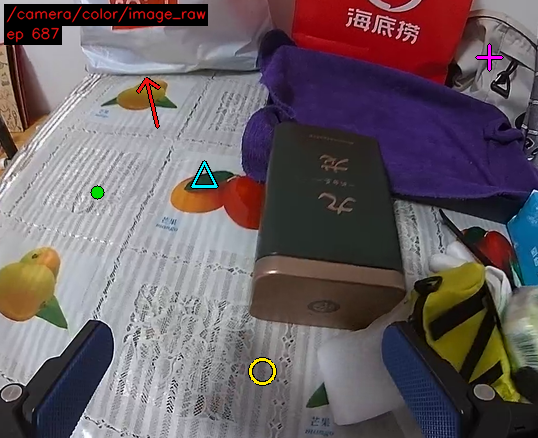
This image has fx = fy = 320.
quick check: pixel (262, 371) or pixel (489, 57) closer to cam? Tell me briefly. Pixel (262, 371), it seems.
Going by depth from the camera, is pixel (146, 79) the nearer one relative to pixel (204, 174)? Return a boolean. False
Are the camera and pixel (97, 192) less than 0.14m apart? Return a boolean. False
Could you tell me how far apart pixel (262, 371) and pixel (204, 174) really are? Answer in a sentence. I'd say 0.16m.
